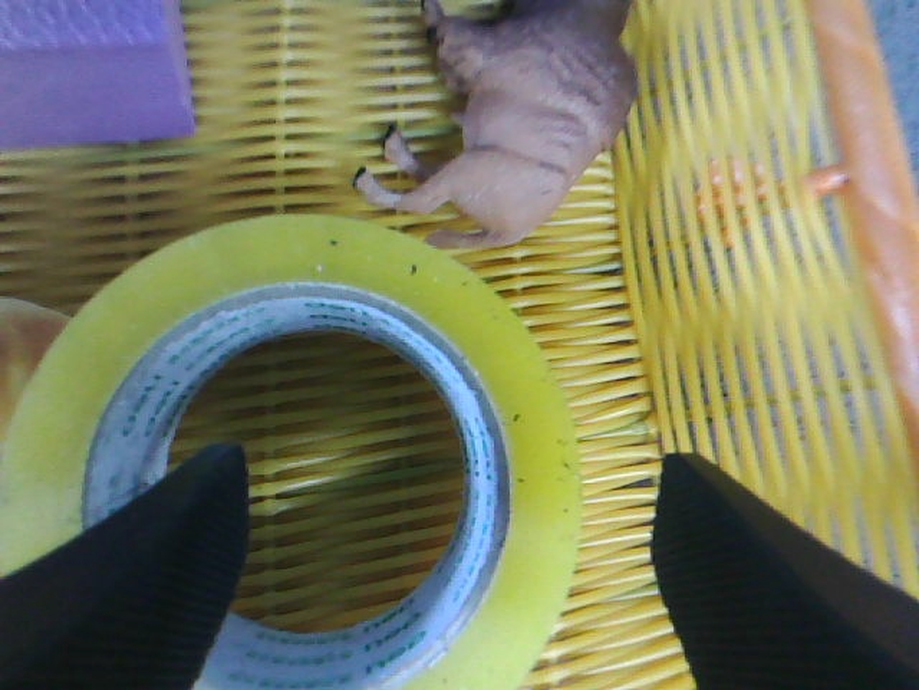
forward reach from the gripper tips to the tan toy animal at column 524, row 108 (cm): 9
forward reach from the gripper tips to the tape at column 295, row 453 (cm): 7
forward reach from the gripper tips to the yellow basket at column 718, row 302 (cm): 8
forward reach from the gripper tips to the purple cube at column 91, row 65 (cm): 6
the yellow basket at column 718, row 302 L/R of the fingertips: right
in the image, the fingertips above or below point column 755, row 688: above
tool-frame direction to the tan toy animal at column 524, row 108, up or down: up
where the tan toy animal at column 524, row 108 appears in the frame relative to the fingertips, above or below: above
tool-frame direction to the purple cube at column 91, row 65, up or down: up
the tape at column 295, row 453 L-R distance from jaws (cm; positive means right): -5
